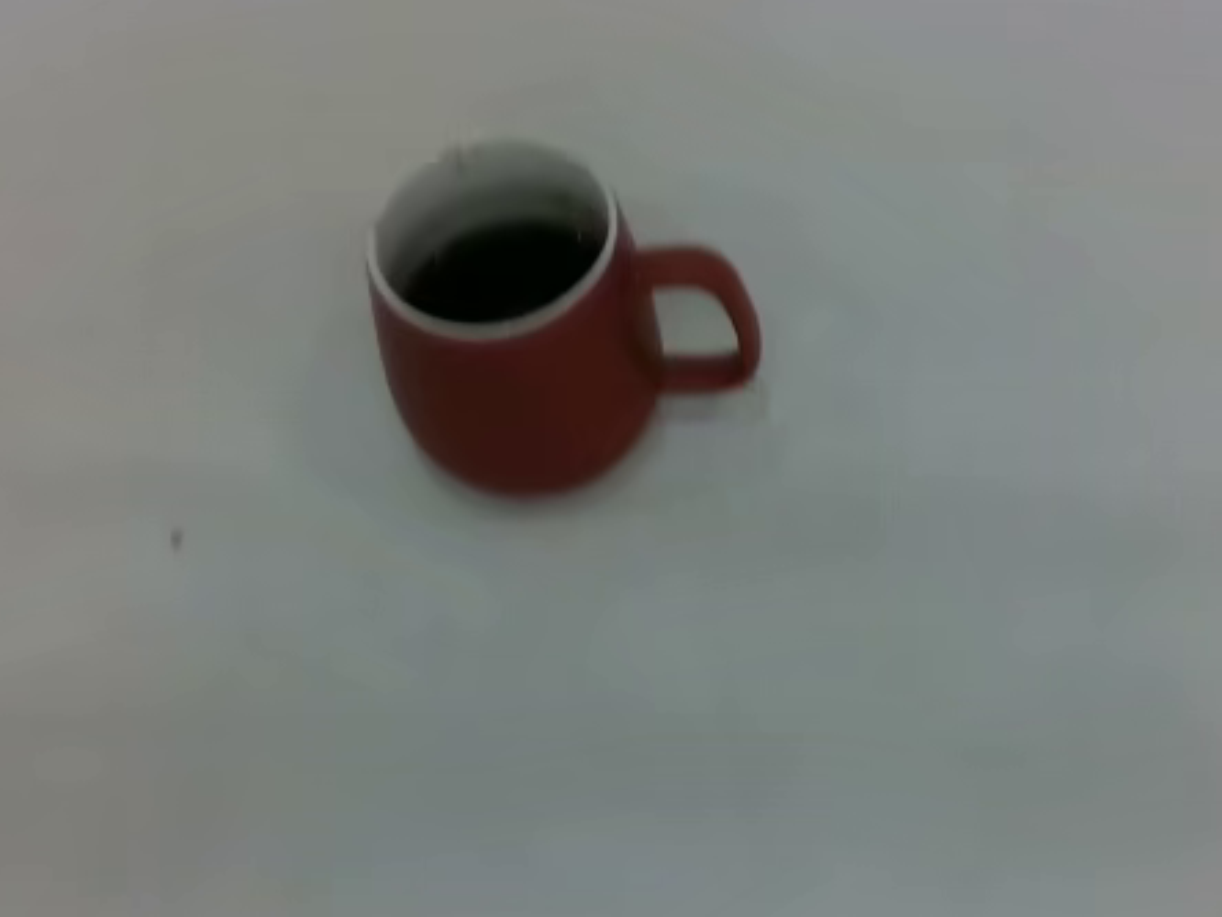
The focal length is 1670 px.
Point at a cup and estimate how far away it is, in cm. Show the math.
Position in the image: (513, 373)
Edges: (447, 152), (632, 446)
Size in the image = sqrt((632 - 447)**2 + (446 - 152)**2) = 347 px
True size ~ 11.7 cm
Distance = focal length * true size / size in the image = 1670 * 11.7 / 347 = 56.3 cm
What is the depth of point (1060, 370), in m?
0.59
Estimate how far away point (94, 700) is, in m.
0.56
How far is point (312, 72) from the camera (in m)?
0.69
